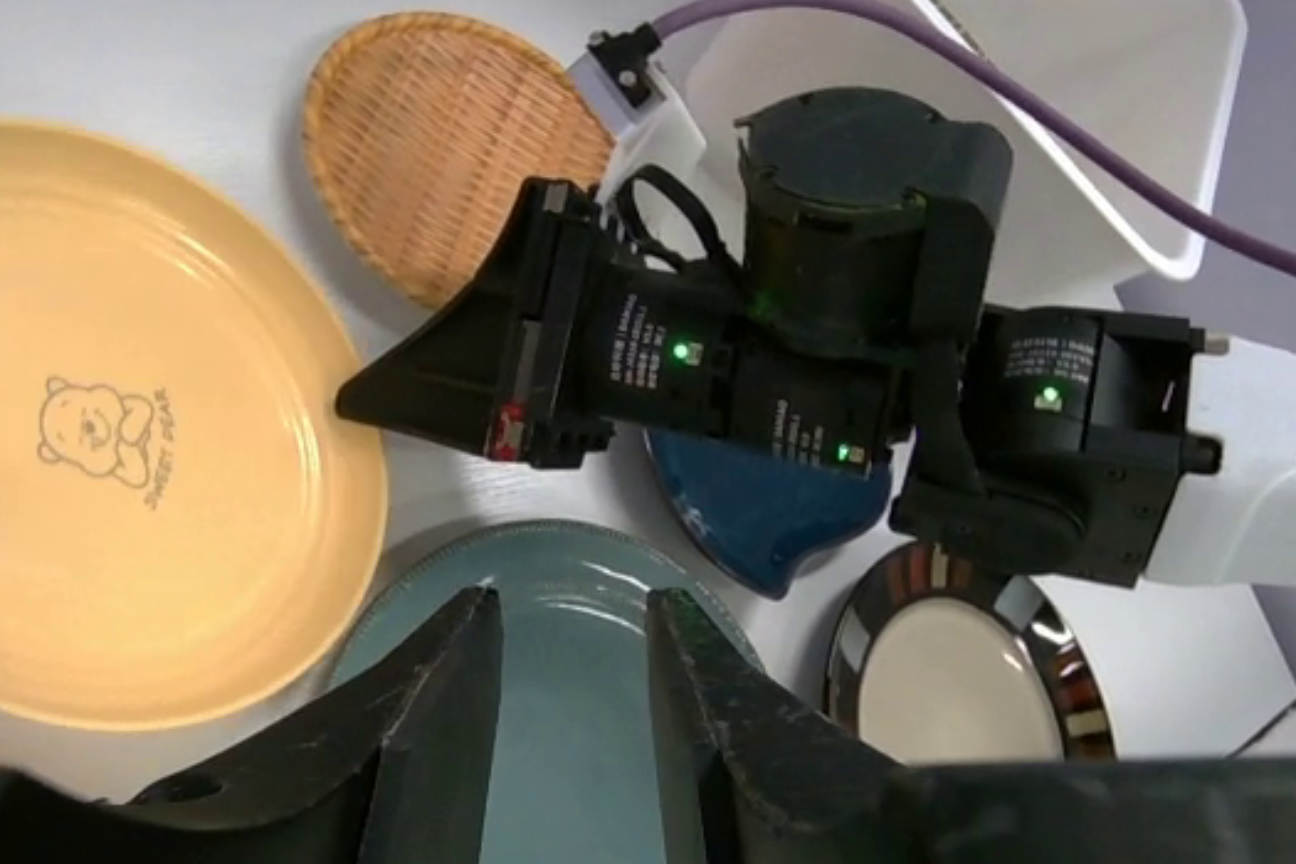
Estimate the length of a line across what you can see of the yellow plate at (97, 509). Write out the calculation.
True size ≈ 21.3 cm
Edges: (97, 139), (97, 726)
Size in pixels = 726 - 139 = 587 px
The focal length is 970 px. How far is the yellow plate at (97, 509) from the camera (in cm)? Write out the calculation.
Distance = focal length · true size / size in pixels = 970 · 21.3 / 587 = 35.2 cm
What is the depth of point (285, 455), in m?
0.38
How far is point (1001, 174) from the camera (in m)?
0.25
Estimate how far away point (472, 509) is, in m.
0.42
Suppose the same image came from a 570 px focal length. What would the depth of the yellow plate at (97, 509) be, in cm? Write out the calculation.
Distance = focal length · true size / size in pixels = 570 · 21.3 / 587 = 20.7 cm
